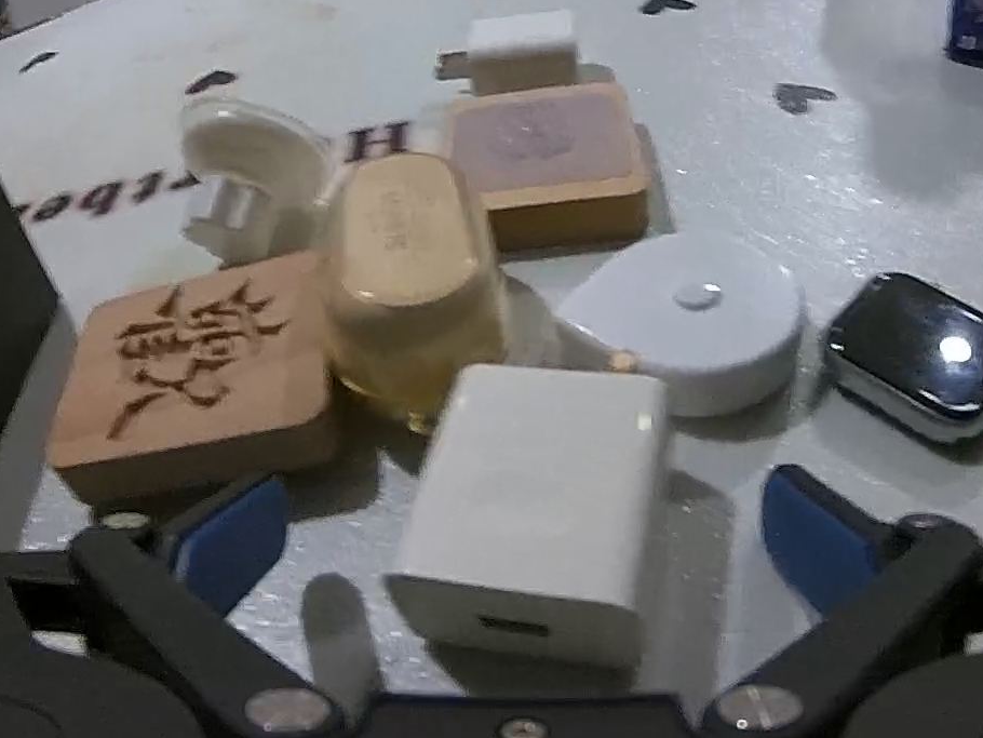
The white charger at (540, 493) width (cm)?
Approx. 4.1 centimeters
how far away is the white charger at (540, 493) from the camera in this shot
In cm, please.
Approx. 13.3 centimeters
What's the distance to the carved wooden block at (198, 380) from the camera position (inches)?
Approx. 7.0 inches
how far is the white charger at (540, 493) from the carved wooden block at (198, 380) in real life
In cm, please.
Approx. 9.2 centimeters
